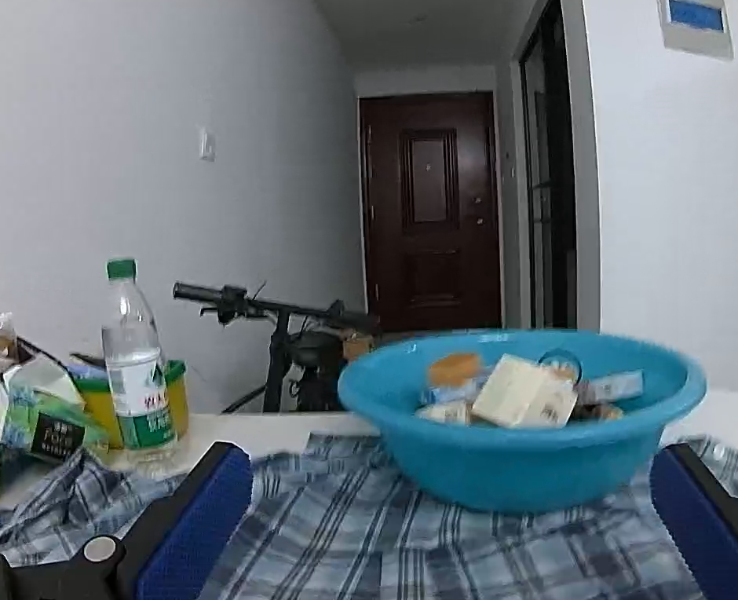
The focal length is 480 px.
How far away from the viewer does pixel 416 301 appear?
4.358 m

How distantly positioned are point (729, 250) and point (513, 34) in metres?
2.236

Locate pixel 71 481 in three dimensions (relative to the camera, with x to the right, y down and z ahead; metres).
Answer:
(-0.282, 0.161, 0.362)

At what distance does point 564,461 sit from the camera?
29.8cm

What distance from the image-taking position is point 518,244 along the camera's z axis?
337.5 centimetres

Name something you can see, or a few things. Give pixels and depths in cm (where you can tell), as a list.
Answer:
- blue plastic basin (523, 451): 29.9 cm
- bicycle handlebar (272, 306): 100.6 cm
- water bottle (134, 365)
- yellow tub (173, 400)
- cream box (519, 400): 37.5 cm
- green tissue pack (44, 412): 40.4 cm

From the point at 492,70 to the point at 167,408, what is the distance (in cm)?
429.0

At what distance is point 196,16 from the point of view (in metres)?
1.223

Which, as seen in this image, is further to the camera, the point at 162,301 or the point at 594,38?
the point at 594,38

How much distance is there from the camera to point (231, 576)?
0.945 feet

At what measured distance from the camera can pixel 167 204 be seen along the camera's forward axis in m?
1.193

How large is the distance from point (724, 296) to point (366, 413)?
5.590ft

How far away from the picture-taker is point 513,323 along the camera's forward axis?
3.717 metres

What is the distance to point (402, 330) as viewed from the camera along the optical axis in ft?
14.496

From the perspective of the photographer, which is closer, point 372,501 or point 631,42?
point 372,501

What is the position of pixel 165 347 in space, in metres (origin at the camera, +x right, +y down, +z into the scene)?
(-0.529, 0.118, 1.163)

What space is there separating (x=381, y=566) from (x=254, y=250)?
1634 mm

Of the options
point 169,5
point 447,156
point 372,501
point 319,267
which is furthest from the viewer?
point 447,156
